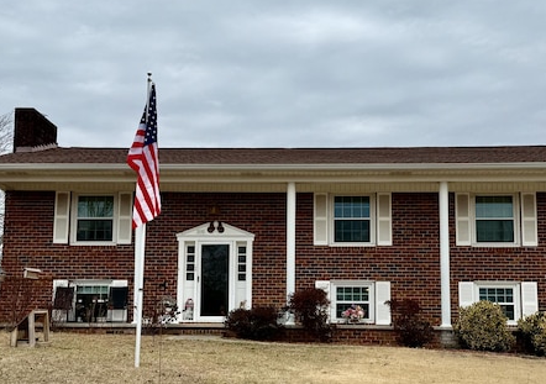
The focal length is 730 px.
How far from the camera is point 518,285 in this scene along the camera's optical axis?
53.8ft

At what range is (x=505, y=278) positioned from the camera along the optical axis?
648 inches

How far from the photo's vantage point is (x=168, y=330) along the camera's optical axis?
50.9 ft

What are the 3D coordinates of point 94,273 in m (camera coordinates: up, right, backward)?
(-1.88, -4.11, -16.97)

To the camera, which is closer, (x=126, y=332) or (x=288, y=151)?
(x=126, y=332)

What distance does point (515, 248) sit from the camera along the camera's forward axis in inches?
653

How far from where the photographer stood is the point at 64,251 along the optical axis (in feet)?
56.0

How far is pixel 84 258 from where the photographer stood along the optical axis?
1702cm

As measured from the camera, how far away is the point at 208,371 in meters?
9.58

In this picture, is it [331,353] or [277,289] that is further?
[277,289]

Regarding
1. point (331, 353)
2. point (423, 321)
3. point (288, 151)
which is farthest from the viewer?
point (288, 151)

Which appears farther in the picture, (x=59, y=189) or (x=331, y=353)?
(x=59, y=189)

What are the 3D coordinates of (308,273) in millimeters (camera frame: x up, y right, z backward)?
(-1869, 808, -16773)

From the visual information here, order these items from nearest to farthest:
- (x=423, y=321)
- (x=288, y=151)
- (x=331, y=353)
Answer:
(x=331, y=353) < (x=423, y=321) < (x=288, y=151)

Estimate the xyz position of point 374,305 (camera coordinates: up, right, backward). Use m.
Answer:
(-2.58, 2.31, -16.57)

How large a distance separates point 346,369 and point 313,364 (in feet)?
1.96

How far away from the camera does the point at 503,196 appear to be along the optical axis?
55.2 feet

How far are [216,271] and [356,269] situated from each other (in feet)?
10.5

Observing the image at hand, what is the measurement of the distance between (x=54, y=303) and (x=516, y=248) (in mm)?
10339

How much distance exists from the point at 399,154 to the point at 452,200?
1.74 meters

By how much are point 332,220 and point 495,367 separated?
19.7ft

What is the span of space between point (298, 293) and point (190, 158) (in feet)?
14.2

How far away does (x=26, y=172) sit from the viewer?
16407 millimetres
